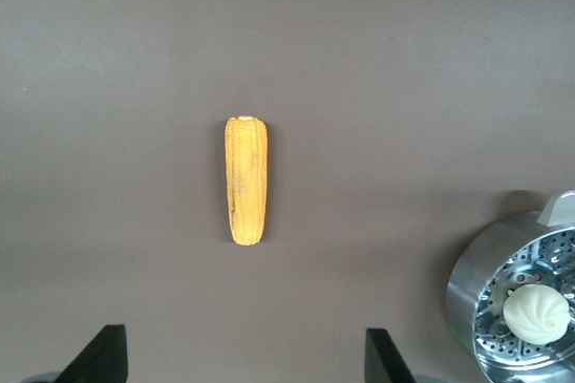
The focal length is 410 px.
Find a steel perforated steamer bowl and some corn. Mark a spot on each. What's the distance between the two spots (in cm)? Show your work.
Steel perforated steamer bowl: at (554, 248), depth ≈ 53.4 cm
Corn: at (245, 130), depth ≈ 46.5 cm
Gap across the image ≈ 43.1 cm
Depth gap = 53.4 - 46.5 = 6.9 cm
Straight-line distance = √(gap across the image² + depth gap²) = √(43.1² + 6.9²) = 43.6 cm
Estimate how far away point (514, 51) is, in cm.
49.6
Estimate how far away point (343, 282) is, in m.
0.551
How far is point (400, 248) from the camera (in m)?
0.543
